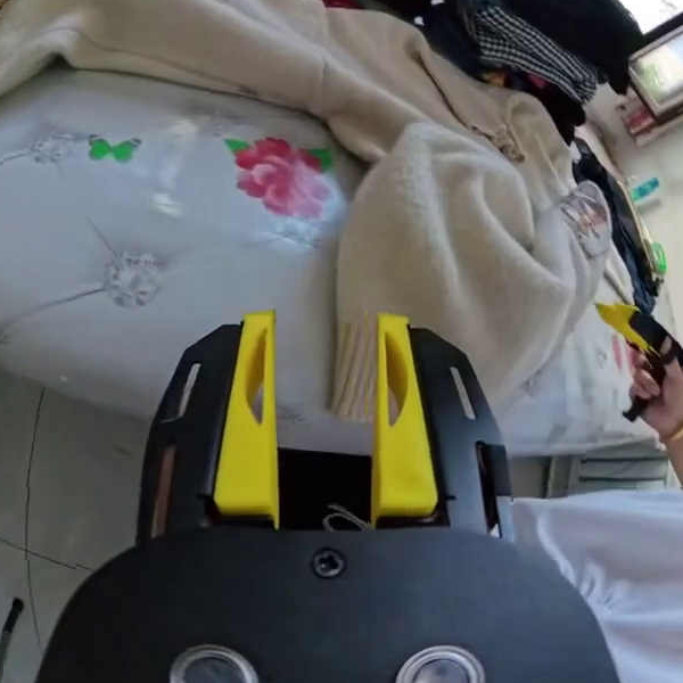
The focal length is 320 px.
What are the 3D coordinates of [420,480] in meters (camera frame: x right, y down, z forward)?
(0.018, 0.032, 0.070)

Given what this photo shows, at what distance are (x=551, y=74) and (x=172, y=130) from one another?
27.64 inches

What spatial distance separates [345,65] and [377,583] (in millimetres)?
464

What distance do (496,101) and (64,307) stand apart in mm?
723

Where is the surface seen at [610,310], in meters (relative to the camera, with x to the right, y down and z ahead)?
(0.699, -0.065, 0.655)

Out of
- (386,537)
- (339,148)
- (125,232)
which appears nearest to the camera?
(386,537)

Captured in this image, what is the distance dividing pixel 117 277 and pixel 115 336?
0.127 ft

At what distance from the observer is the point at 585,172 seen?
33.05 inches

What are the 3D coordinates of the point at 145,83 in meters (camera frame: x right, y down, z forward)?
(-0.183, -0.235, 0.199)

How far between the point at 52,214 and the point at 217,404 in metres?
0.206

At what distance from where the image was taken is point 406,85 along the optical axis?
1.202ft

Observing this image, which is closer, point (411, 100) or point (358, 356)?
point (358, 356)

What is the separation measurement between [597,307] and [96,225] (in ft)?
2.816

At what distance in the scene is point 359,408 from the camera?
232 mm

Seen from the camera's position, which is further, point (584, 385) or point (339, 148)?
point (584, 385)

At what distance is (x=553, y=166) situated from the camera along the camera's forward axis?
55.8cm

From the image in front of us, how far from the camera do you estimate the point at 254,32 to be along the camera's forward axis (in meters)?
0.194

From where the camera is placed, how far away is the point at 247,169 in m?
0.237

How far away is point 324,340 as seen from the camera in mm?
239

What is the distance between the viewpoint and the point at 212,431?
0.250ft

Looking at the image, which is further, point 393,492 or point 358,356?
point 358,356

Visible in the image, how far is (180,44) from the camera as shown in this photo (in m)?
0.183

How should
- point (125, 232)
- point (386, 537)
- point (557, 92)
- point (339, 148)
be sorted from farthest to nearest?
point (557, 92) → point (339, 148) → point (125, 232) → point (386, 537)
